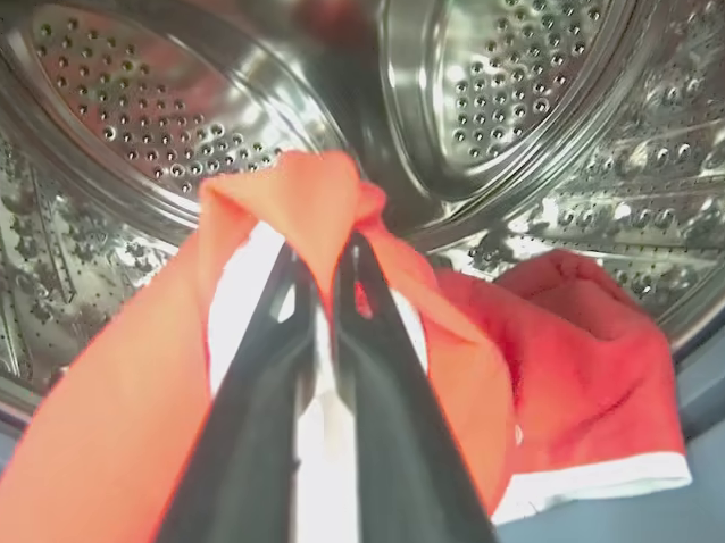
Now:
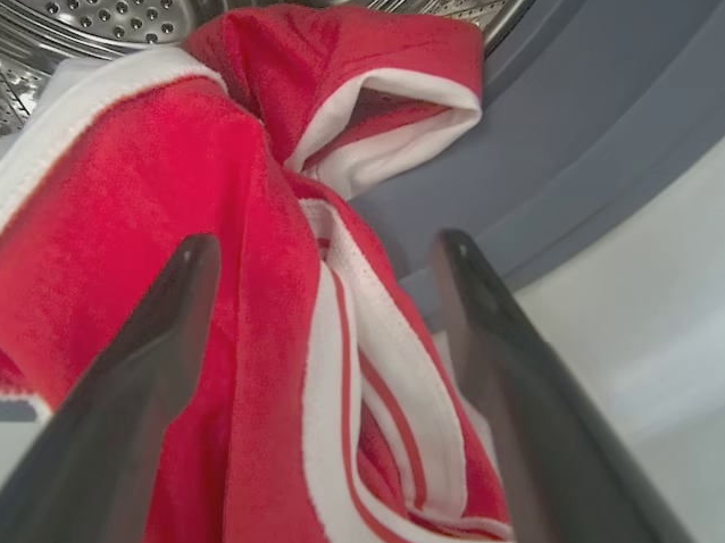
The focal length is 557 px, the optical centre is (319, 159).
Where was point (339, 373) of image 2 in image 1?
out of view
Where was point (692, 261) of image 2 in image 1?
out of view
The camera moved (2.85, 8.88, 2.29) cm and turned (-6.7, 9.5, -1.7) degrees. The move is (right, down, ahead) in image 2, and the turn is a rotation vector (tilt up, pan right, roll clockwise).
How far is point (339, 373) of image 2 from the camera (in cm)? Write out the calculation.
In image 1: out of view, so can't triangulate
Estimated depth ~ 11.1 cm
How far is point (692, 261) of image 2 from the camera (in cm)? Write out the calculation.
In image 1: out of view, so can't triangulate
Estimated depth ~ 14.8 cm
